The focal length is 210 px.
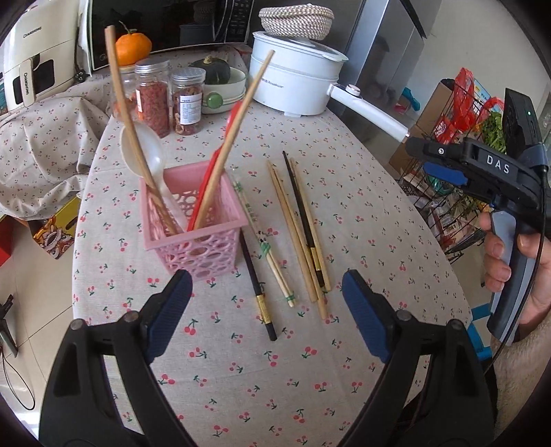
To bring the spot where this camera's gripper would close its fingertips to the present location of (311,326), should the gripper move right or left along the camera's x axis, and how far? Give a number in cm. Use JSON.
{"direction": "right", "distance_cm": 5.0}

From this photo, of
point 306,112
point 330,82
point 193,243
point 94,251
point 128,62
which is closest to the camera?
point 193,243

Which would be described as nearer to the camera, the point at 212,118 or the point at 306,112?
the point at 212,118

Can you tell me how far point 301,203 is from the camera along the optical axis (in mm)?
306

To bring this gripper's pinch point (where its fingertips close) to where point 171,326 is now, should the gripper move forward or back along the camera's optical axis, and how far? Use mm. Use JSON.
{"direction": "back", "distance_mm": 53}

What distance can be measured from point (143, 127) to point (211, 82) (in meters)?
0.300

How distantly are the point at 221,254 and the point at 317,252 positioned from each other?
12.8 centimetres

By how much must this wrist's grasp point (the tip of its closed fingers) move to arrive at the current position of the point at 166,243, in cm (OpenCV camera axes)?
(-6.7, -1.6, 0.0)

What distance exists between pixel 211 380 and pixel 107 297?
143 mm

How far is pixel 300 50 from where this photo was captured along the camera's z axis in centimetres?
31.7

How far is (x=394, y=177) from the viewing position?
0.997 meters

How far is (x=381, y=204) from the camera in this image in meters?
0.349

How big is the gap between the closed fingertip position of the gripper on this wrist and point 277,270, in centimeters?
11.1

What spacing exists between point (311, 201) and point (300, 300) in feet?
0.501

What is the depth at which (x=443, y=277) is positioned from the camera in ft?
0.883

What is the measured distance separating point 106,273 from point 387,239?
1.311ft

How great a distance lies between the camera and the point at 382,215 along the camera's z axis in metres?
0.332

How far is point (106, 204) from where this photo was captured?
238mm

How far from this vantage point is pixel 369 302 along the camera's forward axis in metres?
0.079

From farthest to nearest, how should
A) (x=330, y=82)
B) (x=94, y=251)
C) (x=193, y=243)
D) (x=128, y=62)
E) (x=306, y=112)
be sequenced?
1. (x=306, y=112)
2. (x=330, y=82)
3. (x=128, y=62)
4. (x=94, y=251)
5. (x=193, y=243)

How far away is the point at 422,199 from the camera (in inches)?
18.43

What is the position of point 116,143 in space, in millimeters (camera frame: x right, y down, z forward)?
(-280, -137, 308)

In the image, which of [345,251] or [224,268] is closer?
[224,268]

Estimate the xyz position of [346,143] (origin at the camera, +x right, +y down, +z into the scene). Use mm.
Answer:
(188, -171, 450)

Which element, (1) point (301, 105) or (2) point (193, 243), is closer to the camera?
(2) point (193, 243)

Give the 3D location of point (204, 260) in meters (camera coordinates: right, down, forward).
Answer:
(-0.056, 0.040, 0.184)

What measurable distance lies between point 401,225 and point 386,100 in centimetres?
87.3
